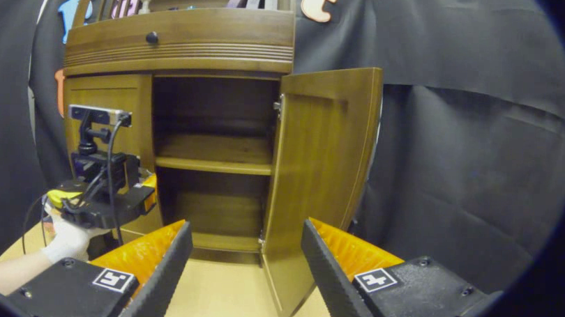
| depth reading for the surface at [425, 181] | 751 mm |
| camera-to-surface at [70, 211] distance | 148 mm |
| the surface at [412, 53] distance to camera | 758 mm |
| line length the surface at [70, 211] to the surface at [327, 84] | 328 mm |
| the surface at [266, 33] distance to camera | 379 mm |
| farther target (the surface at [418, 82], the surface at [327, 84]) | The surface at [418, 82] |
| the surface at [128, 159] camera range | 400 mm |
